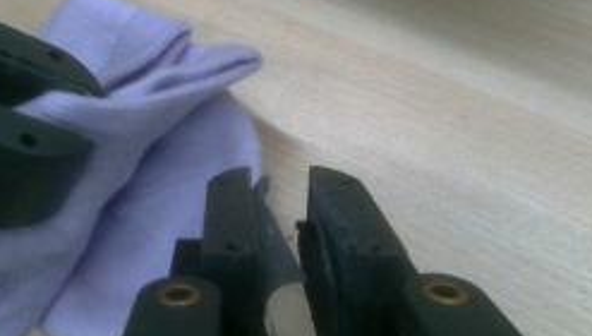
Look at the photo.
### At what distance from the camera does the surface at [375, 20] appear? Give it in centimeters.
14.8 cm.

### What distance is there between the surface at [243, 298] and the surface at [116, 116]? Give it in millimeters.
43 mm.

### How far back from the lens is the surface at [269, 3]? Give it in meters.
0.156 m.

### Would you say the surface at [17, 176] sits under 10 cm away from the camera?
Yes.

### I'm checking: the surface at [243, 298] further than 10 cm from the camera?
No.

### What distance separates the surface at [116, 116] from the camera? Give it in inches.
3.6 in.

